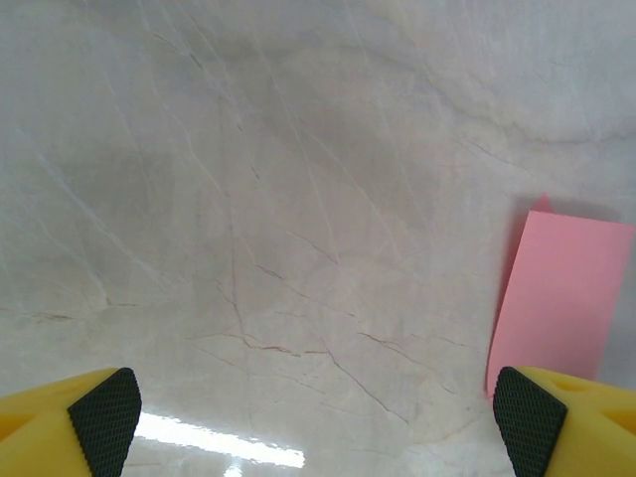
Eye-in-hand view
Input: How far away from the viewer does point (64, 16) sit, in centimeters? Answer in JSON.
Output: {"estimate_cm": 10.6}
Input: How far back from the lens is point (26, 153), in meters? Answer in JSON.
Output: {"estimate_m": 0.106}
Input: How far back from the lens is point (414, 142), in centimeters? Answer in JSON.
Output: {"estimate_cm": 16.1}
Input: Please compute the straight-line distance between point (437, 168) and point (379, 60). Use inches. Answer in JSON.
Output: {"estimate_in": 2.0}
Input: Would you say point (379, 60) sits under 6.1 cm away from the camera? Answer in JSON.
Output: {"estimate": false}
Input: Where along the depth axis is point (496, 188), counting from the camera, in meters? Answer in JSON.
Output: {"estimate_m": 0.185}
